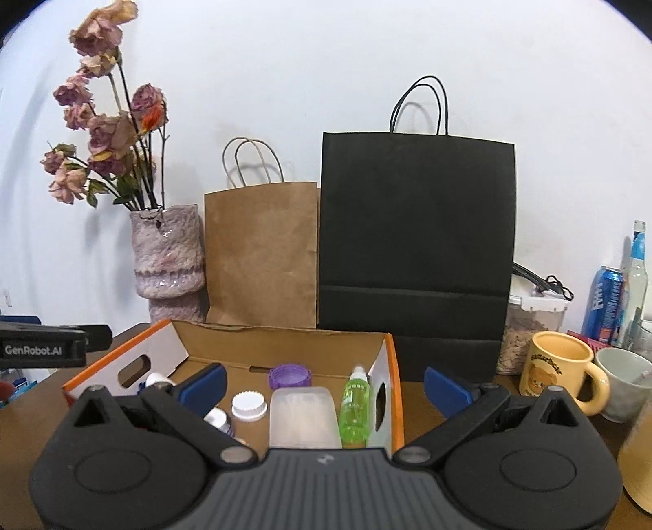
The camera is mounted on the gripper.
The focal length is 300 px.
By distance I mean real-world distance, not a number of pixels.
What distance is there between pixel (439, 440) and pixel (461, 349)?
Approximately 35.2 centimeters.

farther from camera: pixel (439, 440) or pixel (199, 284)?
Pixel (199, 284) is deeper.

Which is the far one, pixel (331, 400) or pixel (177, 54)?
Looks like pixel (177, 54).

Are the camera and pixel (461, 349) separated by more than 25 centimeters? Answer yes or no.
yes

